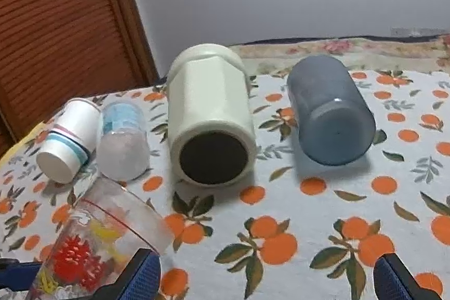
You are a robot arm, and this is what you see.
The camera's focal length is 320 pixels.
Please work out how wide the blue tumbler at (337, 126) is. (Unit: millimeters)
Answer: approx. 59 mm
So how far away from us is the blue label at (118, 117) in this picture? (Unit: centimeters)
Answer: approx. 29.3 cm
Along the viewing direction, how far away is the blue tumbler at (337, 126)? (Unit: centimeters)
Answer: approx. 23.8 cm
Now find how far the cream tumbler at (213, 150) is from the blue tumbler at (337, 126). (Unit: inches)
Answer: approx. 3.8 in
